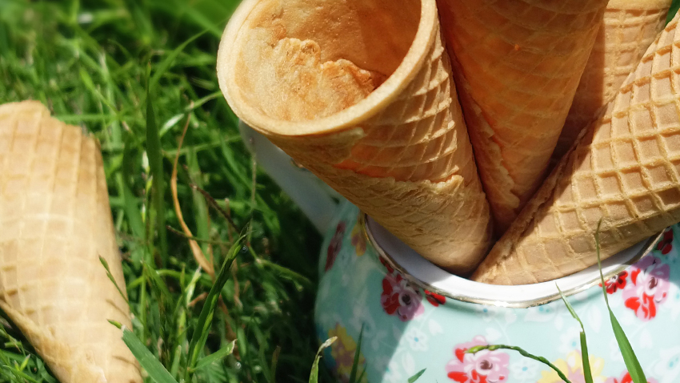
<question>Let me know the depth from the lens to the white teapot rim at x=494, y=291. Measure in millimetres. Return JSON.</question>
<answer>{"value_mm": 340}</answer>
